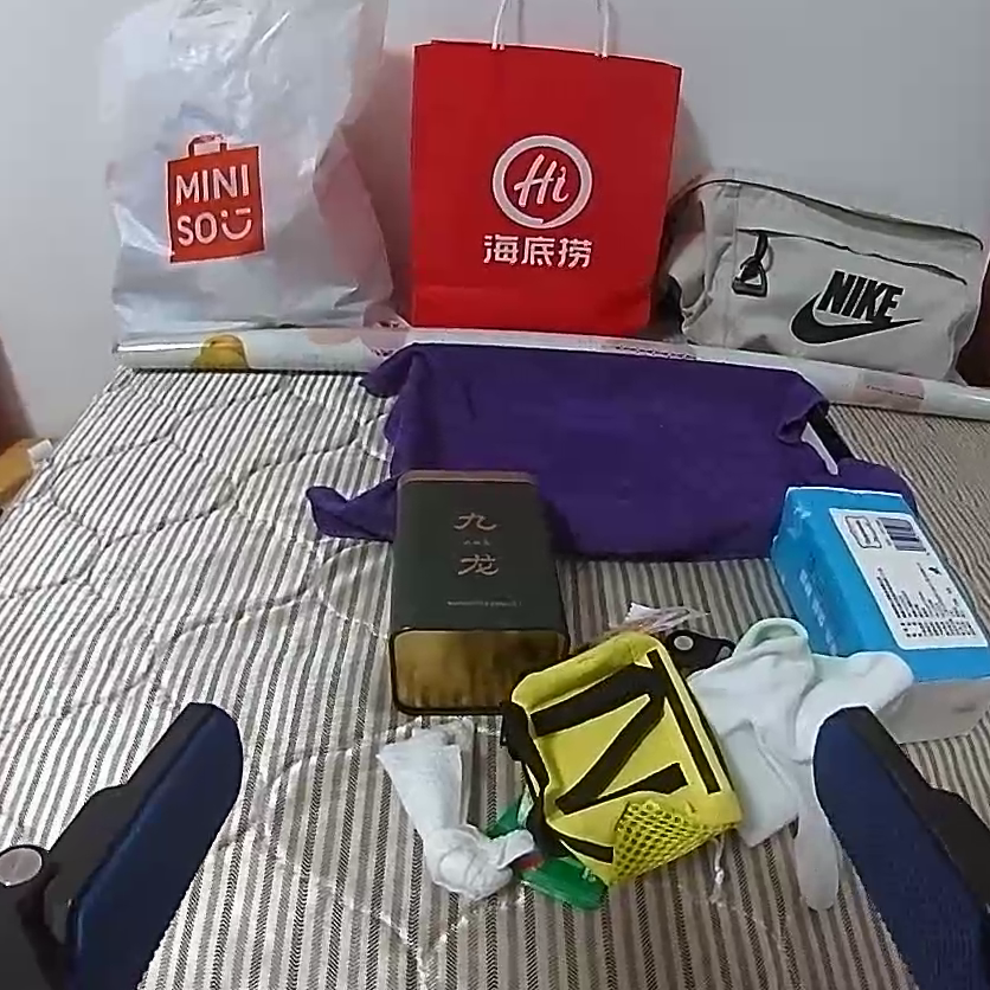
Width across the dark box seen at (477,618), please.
7.7 cm.
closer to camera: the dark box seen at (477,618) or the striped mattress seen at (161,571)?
The dark box.
